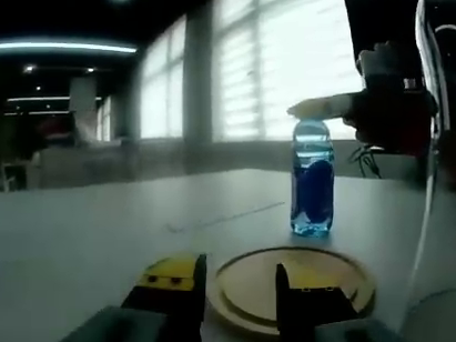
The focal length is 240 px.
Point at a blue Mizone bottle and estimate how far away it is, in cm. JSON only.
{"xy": [312, 177], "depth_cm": 33.4}
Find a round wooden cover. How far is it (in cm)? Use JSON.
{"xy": [242, 288], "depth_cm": 20.1}
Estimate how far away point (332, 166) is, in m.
0.346
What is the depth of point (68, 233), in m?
0.318
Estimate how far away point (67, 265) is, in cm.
21.4
